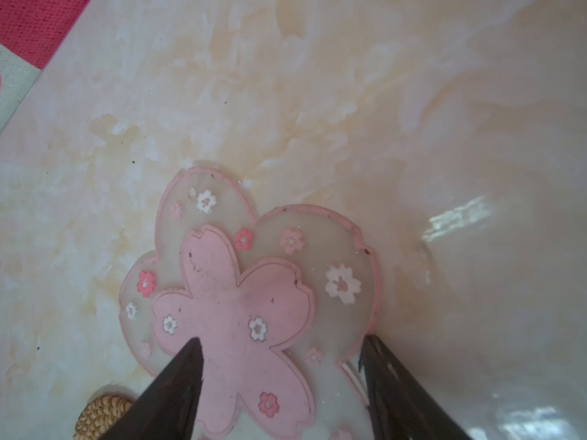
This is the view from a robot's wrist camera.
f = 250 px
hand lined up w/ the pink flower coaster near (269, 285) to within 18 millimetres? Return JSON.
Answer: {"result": true}
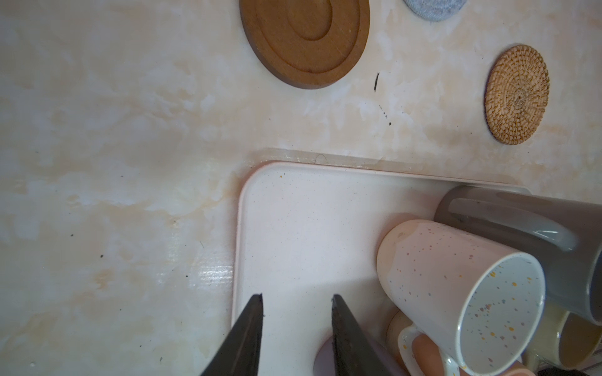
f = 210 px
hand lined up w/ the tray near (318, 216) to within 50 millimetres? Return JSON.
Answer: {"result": true}
